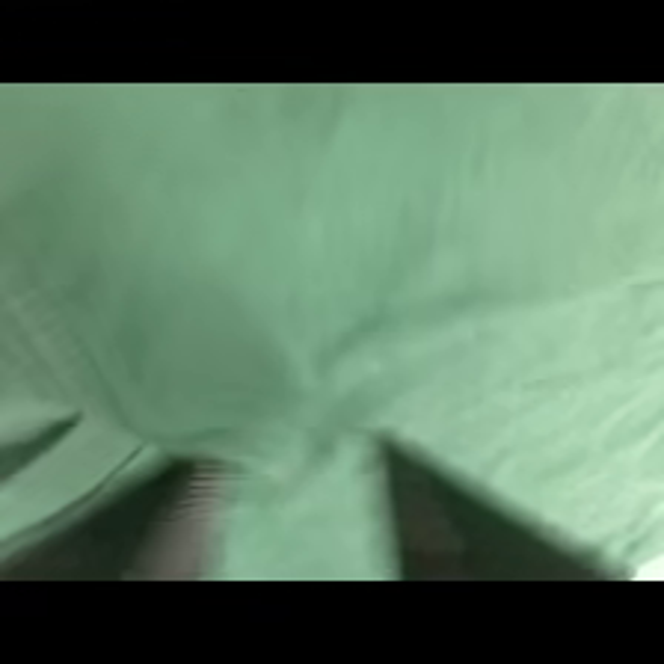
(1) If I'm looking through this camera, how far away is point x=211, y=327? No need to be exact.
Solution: That's 0.19 m.
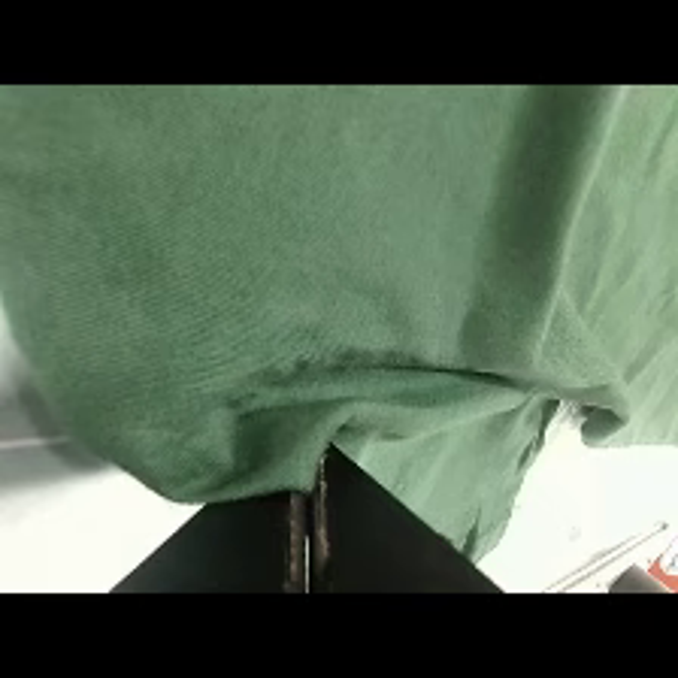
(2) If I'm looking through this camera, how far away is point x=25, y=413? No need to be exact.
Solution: That's 0.12 m.
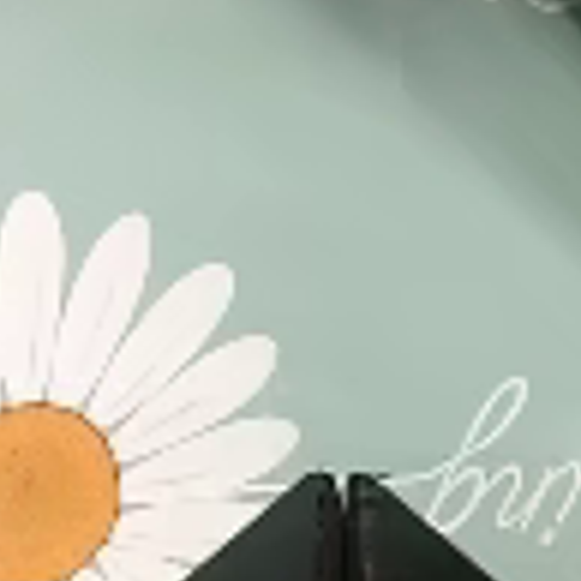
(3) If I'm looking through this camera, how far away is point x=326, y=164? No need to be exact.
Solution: That's 0.31 m.
